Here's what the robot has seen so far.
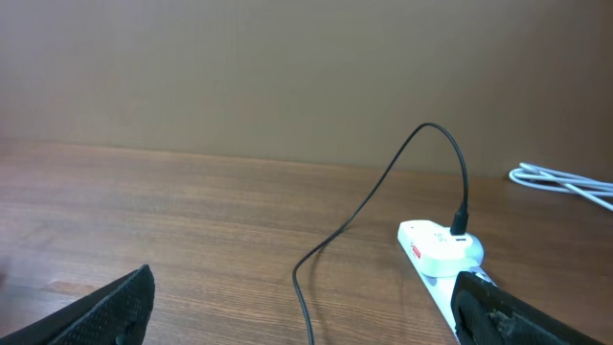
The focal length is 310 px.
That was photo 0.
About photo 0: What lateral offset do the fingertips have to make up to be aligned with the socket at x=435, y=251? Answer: right 13.2 cm
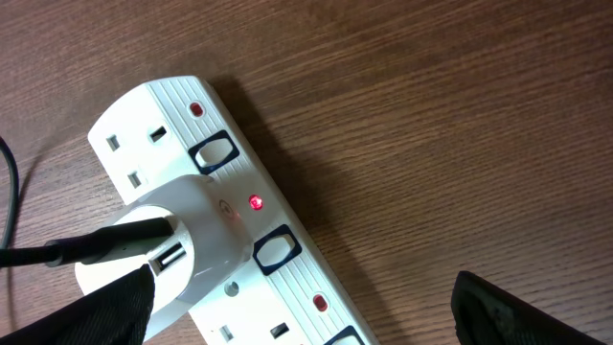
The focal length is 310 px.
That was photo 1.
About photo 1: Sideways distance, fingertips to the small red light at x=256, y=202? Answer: left 2.3 cm
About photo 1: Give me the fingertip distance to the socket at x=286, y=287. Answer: about 4.9 cm
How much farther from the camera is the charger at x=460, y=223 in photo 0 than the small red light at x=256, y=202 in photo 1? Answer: 17.8 cm
